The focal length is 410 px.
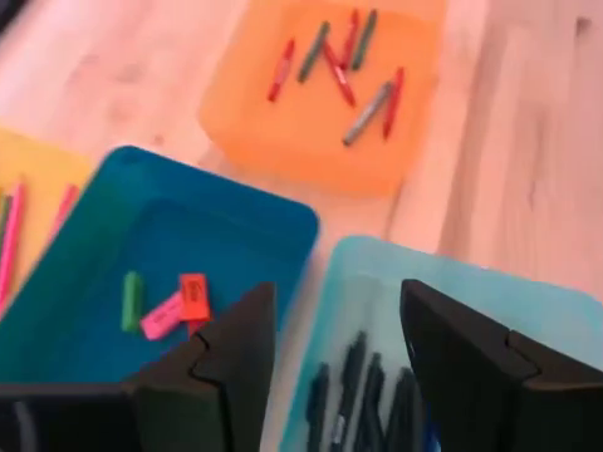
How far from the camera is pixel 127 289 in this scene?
33.2 cm

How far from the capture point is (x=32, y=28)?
1.571ft

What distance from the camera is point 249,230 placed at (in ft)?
1.200

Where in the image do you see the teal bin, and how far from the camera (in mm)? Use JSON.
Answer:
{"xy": [552, 313], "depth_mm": 327}

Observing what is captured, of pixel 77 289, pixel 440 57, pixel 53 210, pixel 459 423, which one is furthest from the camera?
pixel 440 57

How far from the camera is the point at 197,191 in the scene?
350 mm

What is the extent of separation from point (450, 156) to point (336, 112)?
121 mm

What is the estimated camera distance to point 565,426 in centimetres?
4.9

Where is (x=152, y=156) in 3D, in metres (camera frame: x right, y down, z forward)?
(-0.121, -0.057, 0.332)

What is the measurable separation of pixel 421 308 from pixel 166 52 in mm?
461

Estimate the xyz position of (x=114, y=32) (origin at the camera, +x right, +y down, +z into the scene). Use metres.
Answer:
(-0.217, -0.226, 0.472)

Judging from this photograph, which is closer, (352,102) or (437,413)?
(437,413)

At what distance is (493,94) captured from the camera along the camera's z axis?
1.360 feet

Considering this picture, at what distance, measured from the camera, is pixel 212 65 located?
0.446 meters

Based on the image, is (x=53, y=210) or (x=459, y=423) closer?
(x=459, y=423)

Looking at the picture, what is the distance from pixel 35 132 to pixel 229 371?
463 mm

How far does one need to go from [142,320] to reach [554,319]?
1.092 feet

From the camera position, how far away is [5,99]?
439 mm
